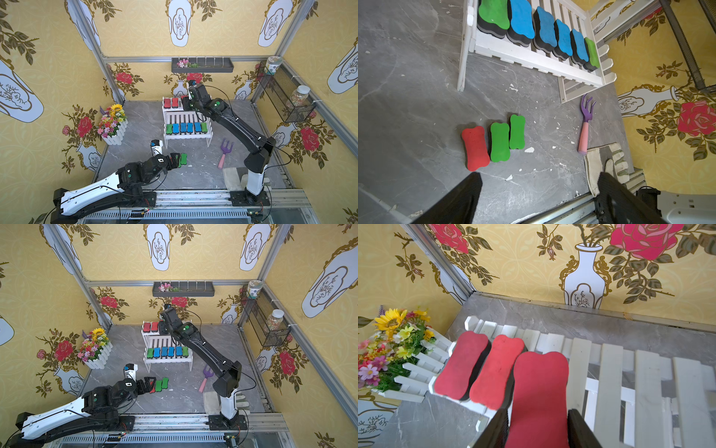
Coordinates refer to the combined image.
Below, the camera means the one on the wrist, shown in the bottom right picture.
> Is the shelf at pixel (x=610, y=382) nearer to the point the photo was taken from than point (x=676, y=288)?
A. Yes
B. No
A
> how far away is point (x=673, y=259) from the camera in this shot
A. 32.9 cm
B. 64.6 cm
A
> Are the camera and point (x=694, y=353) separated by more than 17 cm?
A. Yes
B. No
A
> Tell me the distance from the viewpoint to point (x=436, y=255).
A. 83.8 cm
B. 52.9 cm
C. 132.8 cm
B
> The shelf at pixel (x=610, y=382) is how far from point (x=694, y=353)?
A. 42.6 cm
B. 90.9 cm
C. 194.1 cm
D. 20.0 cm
A
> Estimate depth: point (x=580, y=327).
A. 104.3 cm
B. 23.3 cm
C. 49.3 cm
C
